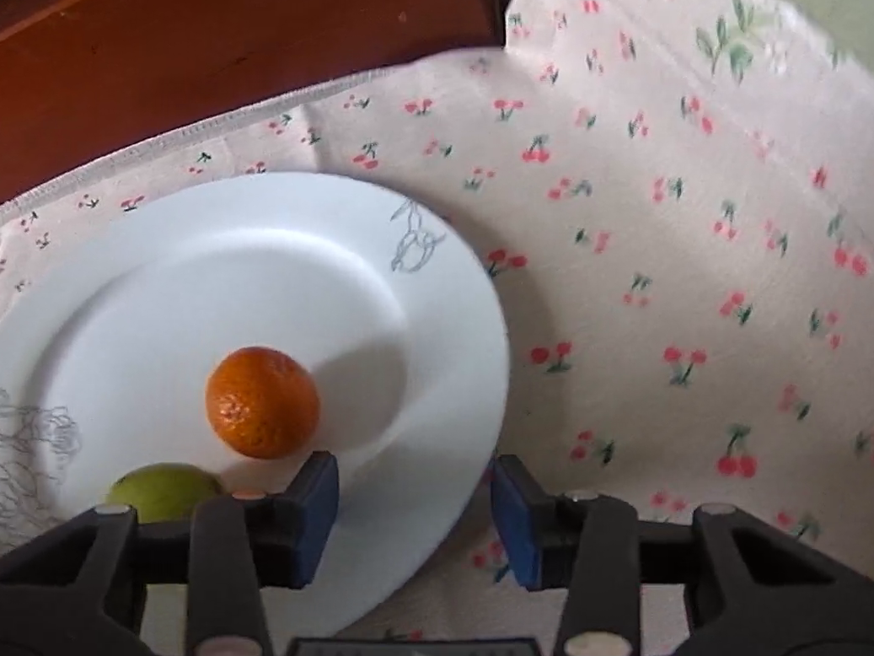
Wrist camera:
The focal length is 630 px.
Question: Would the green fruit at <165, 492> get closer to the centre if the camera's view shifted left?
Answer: Yes

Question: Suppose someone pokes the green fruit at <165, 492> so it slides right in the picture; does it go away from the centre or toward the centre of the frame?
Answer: Toward the centre

